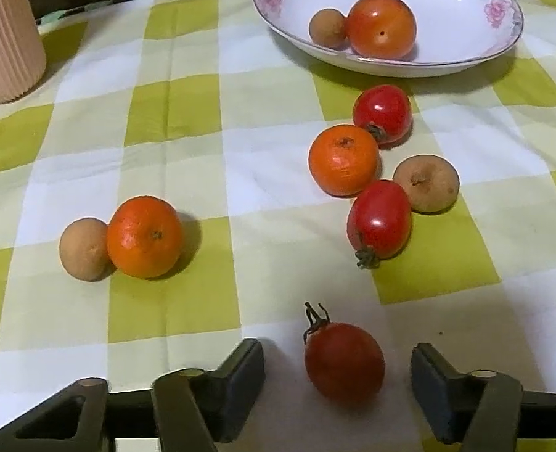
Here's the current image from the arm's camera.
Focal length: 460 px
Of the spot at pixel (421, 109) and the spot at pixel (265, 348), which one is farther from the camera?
the spot at pixel (421, 109)
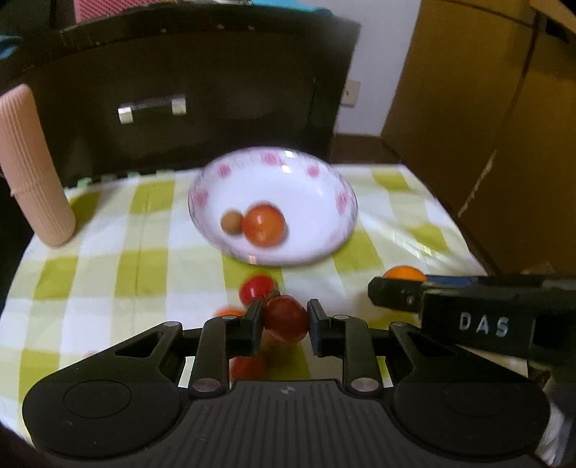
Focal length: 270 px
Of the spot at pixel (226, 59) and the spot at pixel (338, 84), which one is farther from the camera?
the spot at pixel (338, 84)
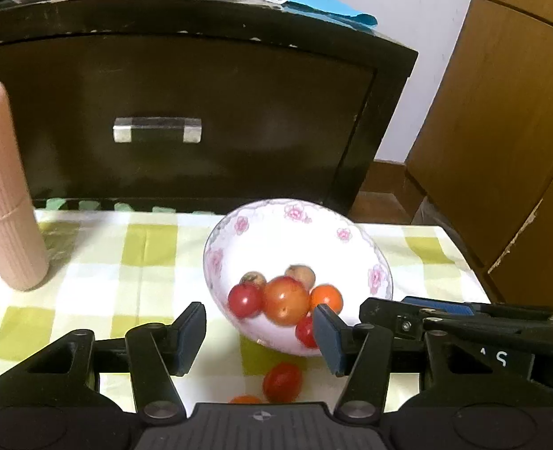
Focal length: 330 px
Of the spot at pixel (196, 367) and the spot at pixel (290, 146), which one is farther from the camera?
the spot at pixel (290, 146)
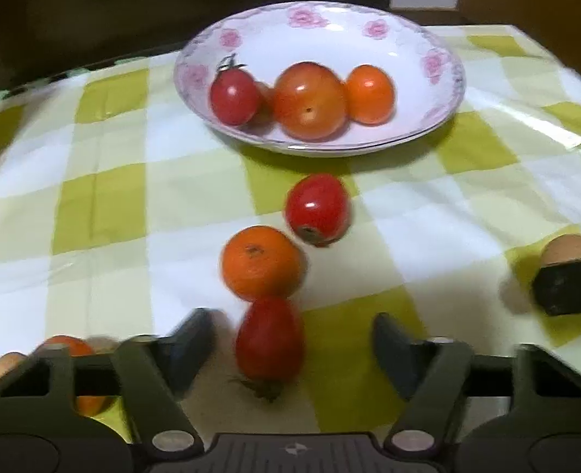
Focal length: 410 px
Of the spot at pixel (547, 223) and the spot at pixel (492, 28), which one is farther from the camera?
the spot at pixel (492, 28)
